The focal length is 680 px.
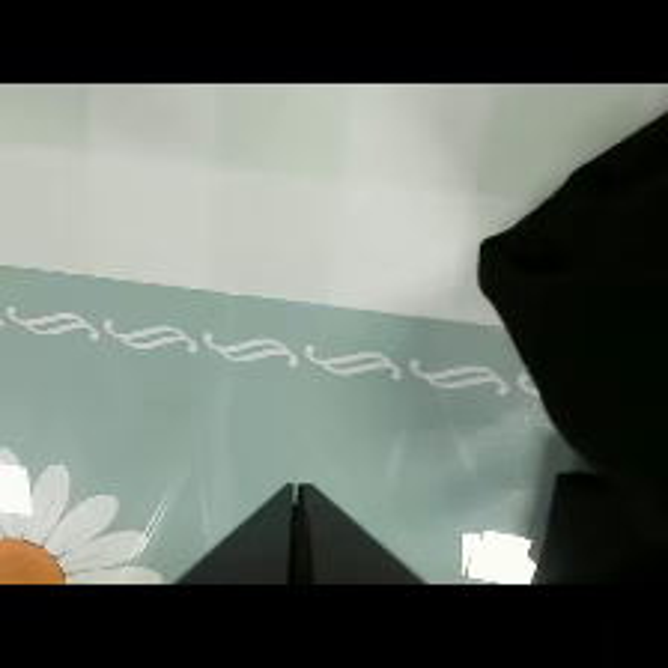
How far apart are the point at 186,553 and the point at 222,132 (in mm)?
171

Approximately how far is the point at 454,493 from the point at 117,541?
14.3cm

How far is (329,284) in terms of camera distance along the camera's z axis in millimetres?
233

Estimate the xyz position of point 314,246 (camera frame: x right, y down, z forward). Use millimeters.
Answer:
(8, -42, 228)

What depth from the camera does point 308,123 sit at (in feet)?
0.697

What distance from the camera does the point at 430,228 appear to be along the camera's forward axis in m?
0.220

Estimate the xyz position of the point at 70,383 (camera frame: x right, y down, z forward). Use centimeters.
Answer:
(-8.5, 0.5, 26.4)

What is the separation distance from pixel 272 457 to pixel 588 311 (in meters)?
0.124

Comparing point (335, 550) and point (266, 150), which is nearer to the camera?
point (335, 550)

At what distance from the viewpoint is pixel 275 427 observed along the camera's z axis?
10.20 inches

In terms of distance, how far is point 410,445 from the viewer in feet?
0.833

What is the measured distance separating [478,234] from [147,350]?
0.124 meters

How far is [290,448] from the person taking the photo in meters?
0.262

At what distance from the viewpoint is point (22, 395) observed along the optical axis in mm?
268

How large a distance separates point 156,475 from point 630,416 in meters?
0.177

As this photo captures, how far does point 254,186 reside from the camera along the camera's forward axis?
0.730ft

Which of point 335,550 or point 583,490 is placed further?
point 583,490

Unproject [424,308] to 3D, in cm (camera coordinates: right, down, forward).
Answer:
(4.6, -2.1, 23.2)

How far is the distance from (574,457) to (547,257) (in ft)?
0.249

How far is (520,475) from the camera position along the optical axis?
0.823 feet
